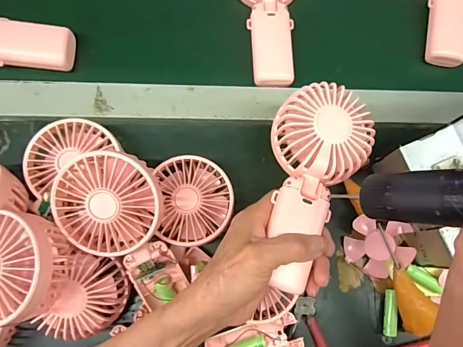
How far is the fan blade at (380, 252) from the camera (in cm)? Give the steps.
Opposite edges: (343, 250), (416, 250)
Physical size ≈ 8.0 cm
Apparent size = 416 - 343 = 73 px
Focal length ≈ 360 px
Distance from the camera = focal length * physical size / apparent size = 360 * 8.0 / 73 = 39.5 cm
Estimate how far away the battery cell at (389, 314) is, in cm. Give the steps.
Opposite edges: (391, 288), (389, 340)
Physical size ≈ 5.6 cm
Apparent size = sqrt((391 - 389)^2 + (340 - 288)^2) = 52 px
Distance from the camera = focal length * physical size / apparent size = 360 * 5.6 / 52 = 38.8 cm
